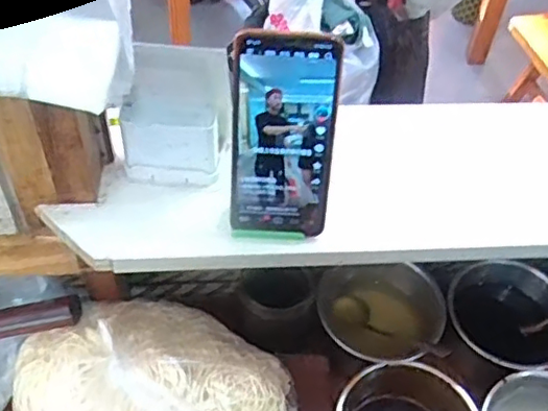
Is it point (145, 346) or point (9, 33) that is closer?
point (9, 33)

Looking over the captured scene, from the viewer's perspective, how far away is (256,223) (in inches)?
20.35

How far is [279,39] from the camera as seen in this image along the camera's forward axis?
0.446m

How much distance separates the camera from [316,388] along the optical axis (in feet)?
2.110

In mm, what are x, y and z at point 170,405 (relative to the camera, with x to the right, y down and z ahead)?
(-87, 168, 538)

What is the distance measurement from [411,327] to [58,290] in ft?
1.258

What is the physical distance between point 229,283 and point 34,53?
42.0 centimetres

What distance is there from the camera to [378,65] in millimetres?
1360

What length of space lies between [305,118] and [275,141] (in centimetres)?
2.9

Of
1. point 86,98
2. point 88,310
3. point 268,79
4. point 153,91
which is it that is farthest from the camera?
point 88,310

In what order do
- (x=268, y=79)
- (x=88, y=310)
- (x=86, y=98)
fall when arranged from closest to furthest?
(x=86, y=98)
(x=268, y=79)
(x=88, y=310)

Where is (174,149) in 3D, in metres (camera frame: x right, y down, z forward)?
(-0.084, -0.047, 0.539)

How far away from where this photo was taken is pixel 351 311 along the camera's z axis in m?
0.710

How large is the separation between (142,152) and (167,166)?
0.024 metres

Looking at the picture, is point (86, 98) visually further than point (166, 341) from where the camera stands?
No

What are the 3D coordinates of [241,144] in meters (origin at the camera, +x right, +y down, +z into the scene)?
(-0.024, -0.046, 0.483)

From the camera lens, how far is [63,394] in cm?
55.1

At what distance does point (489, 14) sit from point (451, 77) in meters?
0.275

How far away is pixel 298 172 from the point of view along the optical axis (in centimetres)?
49.3

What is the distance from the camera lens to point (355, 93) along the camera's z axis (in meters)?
1.382

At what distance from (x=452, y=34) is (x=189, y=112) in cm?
188.3

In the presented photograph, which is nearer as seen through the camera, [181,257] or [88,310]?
[181,257]

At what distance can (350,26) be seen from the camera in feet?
4.266
